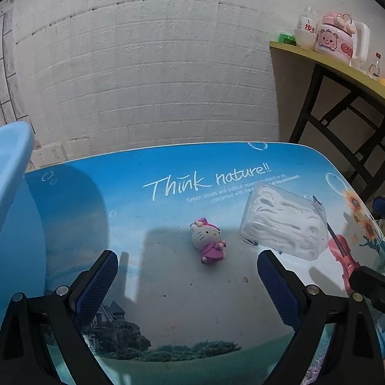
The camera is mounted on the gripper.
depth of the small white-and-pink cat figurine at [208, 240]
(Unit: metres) The depth is 0.126m.
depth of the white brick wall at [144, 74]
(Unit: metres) The depth is 0.484m.
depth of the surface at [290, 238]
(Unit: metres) The depth is 0.134m.
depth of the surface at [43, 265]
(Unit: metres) The depth is 0.096m.
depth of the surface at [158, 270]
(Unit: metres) The depth is 0.124m.
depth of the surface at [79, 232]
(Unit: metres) The depth is 0.139m.
